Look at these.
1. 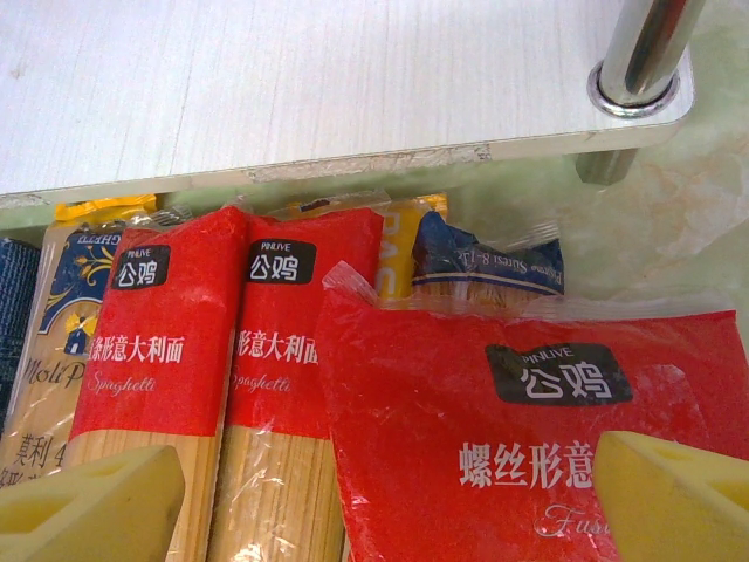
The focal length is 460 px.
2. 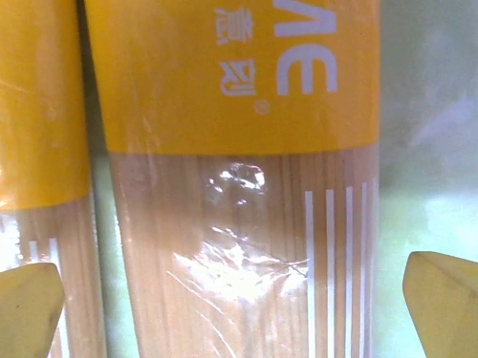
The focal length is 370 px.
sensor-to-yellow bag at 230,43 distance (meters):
0.09
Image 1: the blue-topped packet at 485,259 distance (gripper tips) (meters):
0.13
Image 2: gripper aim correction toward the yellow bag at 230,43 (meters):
0.00 to the left, then 0.05 up
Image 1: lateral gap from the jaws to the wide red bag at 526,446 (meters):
0.04 to the right
